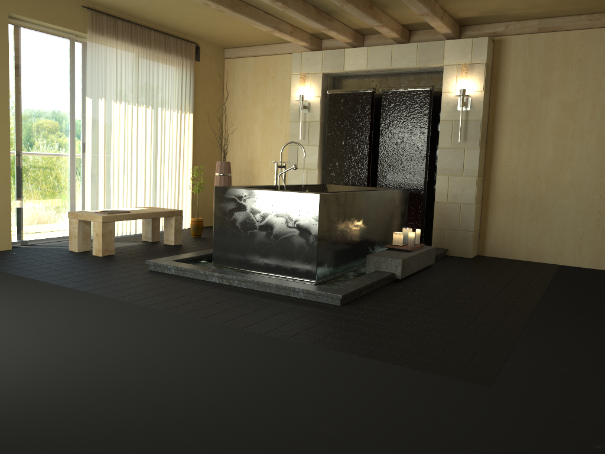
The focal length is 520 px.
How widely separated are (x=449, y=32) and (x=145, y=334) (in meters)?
4.76

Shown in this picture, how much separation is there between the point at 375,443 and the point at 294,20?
535 centimetres

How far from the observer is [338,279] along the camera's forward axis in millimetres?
4440

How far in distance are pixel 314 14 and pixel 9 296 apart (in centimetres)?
400

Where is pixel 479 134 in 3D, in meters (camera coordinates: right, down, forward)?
(1.95, -0.93, 5.77)

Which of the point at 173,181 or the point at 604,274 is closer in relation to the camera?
the point at 604,274

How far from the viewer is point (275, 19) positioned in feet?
19.8

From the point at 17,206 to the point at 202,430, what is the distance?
14.8 feet

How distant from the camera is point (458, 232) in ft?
19.5

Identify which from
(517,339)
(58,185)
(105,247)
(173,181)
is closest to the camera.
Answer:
(517,339)

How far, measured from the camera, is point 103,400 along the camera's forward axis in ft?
6.85

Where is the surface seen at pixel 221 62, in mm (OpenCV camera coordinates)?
(-1210, -2332, 7804)

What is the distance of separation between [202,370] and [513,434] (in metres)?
1.34

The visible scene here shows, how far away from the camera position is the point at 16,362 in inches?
95.9

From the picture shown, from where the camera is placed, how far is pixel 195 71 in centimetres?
734

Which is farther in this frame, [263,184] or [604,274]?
[263,184]

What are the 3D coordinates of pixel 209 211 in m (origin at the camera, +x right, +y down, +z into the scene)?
(-1.40, -0.12, 7.87)

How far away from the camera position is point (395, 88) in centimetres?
623

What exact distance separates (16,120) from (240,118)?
317 cm

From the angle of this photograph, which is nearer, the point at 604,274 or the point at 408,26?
the point at 604,274

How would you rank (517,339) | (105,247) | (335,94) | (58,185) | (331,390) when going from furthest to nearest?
1. (335,94)
2. (58,185)
3. (105,247)
4. (517,339)
5. (331,390)

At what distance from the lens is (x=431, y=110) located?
609 cm

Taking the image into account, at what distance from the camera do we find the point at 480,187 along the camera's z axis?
236 inches
